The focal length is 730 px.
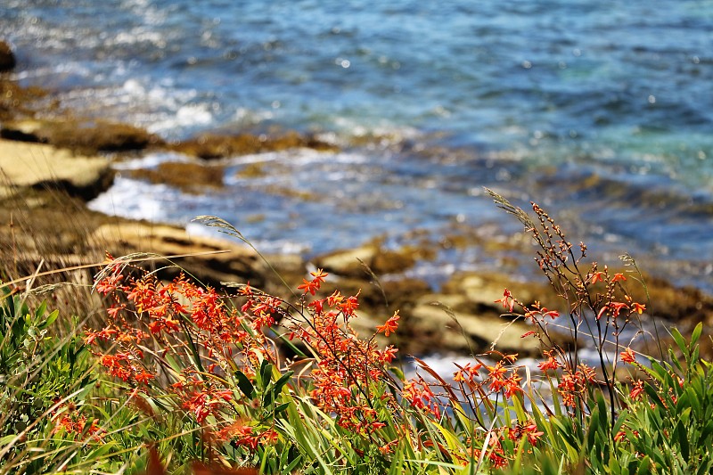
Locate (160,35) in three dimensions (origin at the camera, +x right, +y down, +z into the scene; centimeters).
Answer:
(-451, -466, 1683)

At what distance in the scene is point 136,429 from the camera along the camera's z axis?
250 cm

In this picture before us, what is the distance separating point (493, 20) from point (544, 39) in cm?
182

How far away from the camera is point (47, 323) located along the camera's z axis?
248 centimetres

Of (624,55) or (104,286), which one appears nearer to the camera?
(104,286)

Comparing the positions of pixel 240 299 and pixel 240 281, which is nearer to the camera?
pixel 240 299

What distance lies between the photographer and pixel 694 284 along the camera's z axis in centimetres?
784

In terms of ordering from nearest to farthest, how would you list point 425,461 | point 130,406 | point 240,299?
point 425,461, point 130,406, point 240,299

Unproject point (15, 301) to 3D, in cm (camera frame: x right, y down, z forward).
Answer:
(-123, 23, 264)

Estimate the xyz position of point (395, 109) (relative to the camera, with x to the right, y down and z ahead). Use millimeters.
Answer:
(683, -2262, 12867)

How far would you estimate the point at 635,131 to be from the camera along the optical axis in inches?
464

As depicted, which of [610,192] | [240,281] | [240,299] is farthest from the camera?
[610,192]

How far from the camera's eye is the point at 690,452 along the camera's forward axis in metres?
2.16

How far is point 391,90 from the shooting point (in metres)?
13.7

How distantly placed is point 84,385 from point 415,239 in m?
6.40

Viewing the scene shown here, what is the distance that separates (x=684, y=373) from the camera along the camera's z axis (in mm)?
2387

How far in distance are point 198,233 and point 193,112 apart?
208 inches

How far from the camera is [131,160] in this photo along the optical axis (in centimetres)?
1097

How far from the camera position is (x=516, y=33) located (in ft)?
53.7

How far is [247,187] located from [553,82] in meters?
6.64

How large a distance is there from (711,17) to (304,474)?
17991mm

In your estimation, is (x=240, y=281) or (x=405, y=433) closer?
(x=405, y=433)

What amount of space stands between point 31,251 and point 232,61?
12.1m
